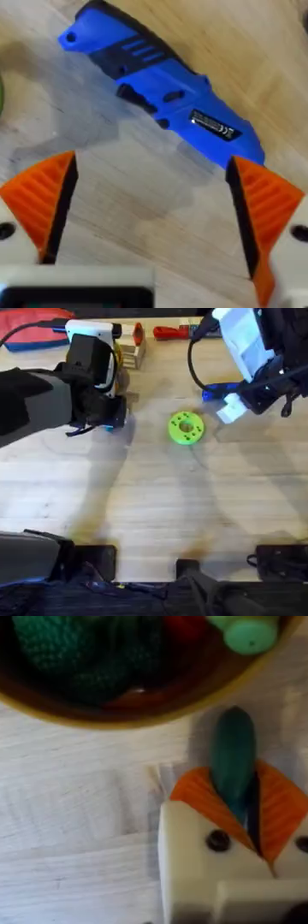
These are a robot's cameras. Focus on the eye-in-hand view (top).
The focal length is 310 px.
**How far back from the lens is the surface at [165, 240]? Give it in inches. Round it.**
12 inches

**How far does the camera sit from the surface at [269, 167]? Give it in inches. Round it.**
13 inches

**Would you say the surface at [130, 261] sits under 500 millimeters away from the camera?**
yes

